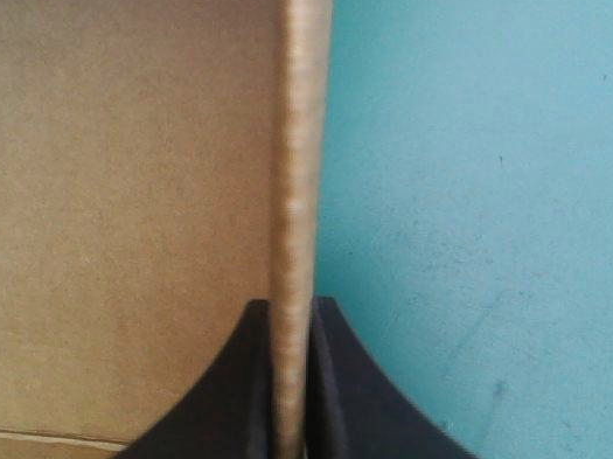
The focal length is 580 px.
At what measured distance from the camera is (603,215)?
0.367 metres

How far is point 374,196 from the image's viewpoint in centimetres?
39.5

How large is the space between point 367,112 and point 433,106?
0.046 meters

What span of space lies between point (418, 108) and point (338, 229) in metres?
0.103

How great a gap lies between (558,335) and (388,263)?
0.107m

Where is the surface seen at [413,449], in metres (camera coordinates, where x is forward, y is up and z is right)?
(0.072, -0.026, 0.013)

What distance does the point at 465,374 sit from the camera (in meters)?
0.360

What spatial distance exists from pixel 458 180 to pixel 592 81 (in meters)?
0.110

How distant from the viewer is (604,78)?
1.272ft

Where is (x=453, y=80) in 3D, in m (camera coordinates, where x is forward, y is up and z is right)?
(0.404, 0.105, 0.103)

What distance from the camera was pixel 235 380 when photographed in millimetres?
88

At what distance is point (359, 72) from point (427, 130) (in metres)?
0.067

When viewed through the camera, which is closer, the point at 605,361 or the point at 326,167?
the point at 605,361

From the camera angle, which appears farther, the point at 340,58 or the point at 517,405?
the point at 340,58

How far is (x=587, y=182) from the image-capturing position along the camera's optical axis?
0.373 m

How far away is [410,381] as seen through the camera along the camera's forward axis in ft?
1.198

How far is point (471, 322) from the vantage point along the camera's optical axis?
36.6 centimetres

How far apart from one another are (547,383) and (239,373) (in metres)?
0.309

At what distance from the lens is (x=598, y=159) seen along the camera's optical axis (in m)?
0.375

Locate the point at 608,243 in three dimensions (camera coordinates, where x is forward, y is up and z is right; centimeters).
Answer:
(36.3, -0.8, 18.4)
